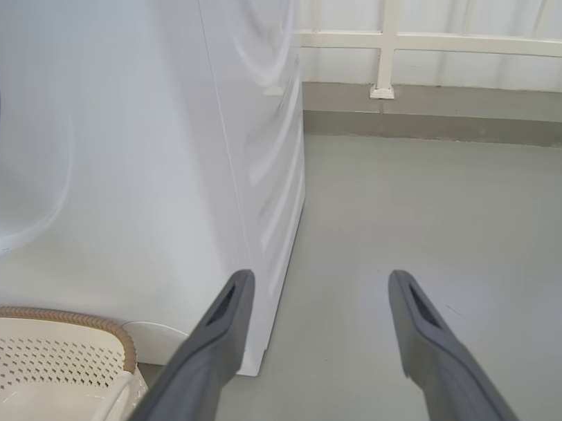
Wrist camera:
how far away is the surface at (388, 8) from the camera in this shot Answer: ~98.1 cm
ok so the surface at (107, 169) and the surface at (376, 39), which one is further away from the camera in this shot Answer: the surface at (376, 39)
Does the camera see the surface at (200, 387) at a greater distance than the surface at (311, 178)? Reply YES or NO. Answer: NO
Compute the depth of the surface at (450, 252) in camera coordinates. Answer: ~62.0 cm
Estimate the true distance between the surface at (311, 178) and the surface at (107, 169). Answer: ~64.4 cm
